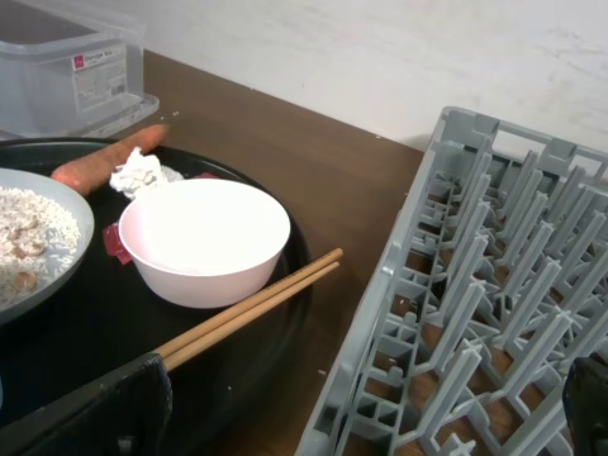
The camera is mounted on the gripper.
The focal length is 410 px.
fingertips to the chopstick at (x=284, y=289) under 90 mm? No
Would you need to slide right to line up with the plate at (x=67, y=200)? No
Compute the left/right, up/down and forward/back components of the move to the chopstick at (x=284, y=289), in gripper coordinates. Left: 57 mm, down: 94 mm, forward: 181 mm
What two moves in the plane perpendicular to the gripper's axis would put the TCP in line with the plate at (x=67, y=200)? Left: 242 mm, down: 48 mm
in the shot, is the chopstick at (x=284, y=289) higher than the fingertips Yes
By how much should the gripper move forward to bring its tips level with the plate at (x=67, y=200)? 239 mm
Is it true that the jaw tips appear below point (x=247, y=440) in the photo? No
